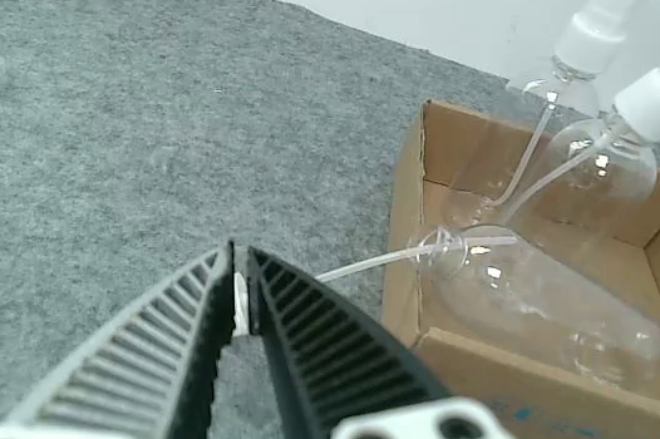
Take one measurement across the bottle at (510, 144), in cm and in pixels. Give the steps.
Physical size ≈ 13.4 cm
Edges: (443, 220), (631, 10)
Size in the image = √((631 - 443)² + (220 - 10)²) = 282 px
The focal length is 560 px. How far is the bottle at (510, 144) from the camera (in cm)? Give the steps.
Distance from the camera = focal length × physical size / size in the image = 560 × 13.4 / 282 = 26.6 cm
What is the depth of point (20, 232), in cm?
24.0
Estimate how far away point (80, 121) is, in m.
0.30
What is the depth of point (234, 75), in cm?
36.5
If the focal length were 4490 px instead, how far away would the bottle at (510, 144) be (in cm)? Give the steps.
Distance from the camera = focal length × physical size / size in the image = 4490 × 13.4 / 282 = 213.4 cm
